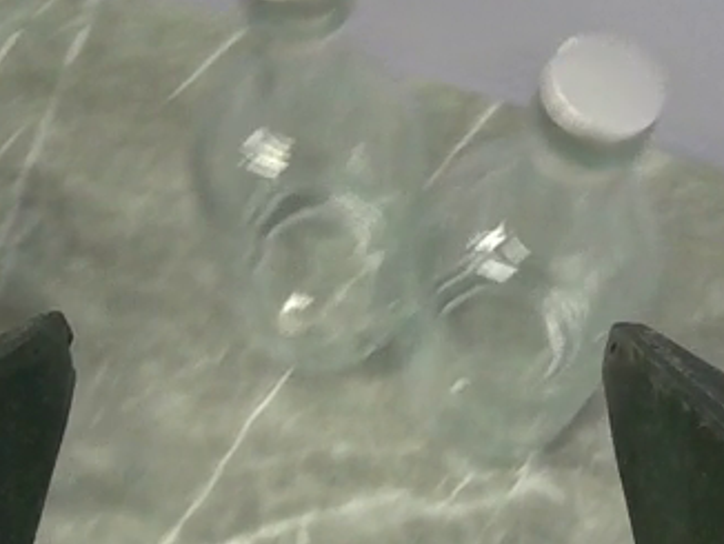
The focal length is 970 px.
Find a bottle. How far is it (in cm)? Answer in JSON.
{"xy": [538, 223], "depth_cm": 30.1}
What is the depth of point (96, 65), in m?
0.546
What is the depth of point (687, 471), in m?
0.109
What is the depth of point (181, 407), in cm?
45.6
